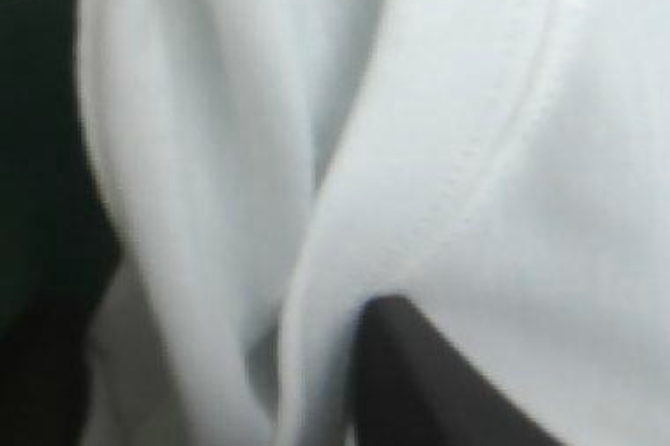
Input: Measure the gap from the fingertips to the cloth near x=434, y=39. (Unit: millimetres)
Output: 54 mm.
